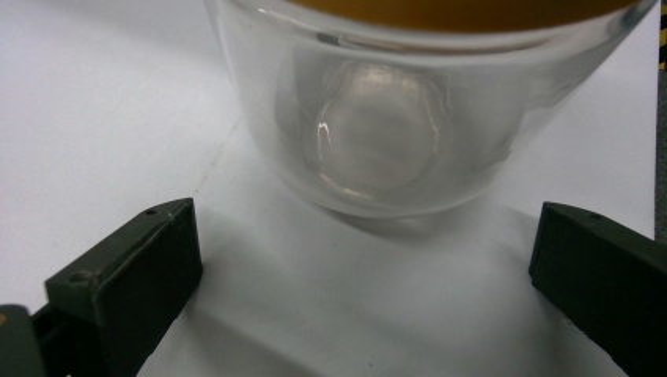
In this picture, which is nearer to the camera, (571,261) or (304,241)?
(571,261)

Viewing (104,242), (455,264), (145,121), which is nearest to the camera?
(104,242)

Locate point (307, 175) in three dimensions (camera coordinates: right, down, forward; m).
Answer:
(-0.007, -0.004, 0.101)

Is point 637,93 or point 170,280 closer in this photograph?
point 170,280

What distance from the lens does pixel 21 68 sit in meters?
0.128

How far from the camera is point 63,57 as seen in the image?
132 mm

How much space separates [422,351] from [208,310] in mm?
56

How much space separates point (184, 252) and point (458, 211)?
77 millimetres

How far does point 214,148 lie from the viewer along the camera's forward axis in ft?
0.370

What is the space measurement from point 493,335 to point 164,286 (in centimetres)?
8.1

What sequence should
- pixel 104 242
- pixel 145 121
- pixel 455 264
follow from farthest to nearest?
pixel 145 121, pixel 455 264, pixel 104 242

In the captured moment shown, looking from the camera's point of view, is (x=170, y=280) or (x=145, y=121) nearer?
(x=170, y=280)

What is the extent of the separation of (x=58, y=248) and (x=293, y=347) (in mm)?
73

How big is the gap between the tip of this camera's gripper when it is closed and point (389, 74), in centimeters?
4.8

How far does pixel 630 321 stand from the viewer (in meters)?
0.063

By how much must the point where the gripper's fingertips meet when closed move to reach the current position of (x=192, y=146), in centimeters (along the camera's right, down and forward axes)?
(-5.5, -2.2, 0.1)

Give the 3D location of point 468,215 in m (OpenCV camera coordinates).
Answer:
(0.041, 0.008, 0.103)

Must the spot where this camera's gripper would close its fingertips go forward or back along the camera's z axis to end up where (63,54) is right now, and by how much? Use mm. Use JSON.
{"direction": "forward", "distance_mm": 20}

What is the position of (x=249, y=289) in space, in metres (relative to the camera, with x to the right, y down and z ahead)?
(-0.022, 0.027, 0.092)

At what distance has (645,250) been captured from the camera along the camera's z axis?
63 mm

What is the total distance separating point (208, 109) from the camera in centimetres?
12.1

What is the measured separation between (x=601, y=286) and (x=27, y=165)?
15.9 centimetres

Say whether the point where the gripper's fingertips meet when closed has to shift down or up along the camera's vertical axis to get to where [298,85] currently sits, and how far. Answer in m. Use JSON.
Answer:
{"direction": "up", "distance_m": 0.042}

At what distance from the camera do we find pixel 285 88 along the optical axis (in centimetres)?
11.0

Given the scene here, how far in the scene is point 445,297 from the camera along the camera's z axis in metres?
0.093

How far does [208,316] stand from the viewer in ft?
0.292
